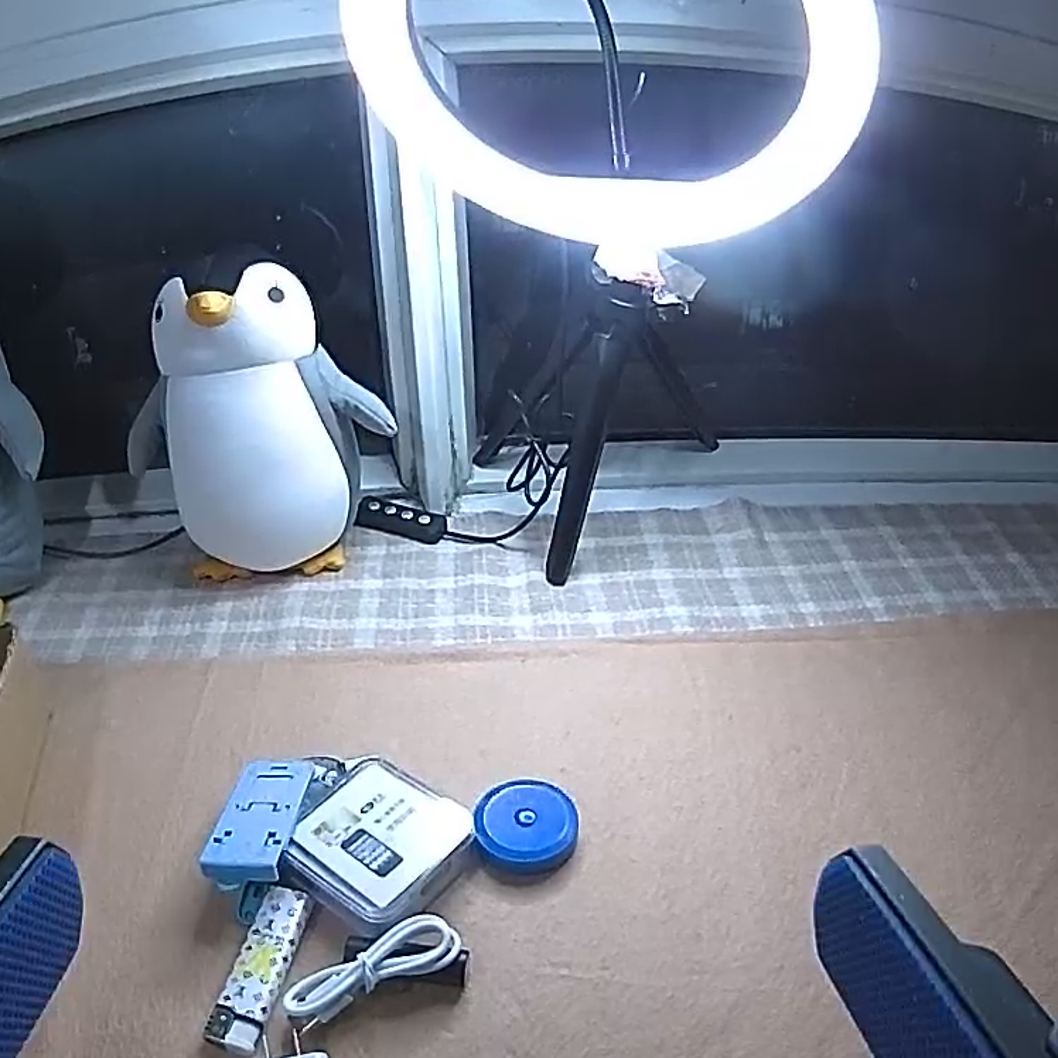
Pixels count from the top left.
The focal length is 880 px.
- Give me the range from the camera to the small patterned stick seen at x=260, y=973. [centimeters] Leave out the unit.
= 33.9
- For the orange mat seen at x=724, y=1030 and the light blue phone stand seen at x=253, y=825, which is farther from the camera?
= light blue phone stand
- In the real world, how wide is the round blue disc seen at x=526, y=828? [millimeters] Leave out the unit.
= 48
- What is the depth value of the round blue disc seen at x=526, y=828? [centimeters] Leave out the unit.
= 39.4
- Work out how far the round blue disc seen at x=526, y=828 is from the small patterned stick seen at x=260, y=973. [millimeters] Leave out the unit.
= 138
